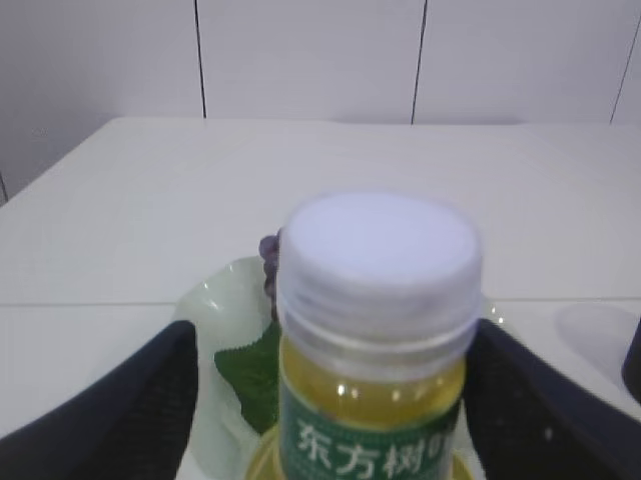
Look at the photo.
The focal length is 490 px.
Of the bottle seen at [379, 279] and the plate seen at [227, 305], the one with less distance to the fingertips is the bottle.
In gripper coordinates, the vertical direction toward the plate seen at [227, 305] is down.
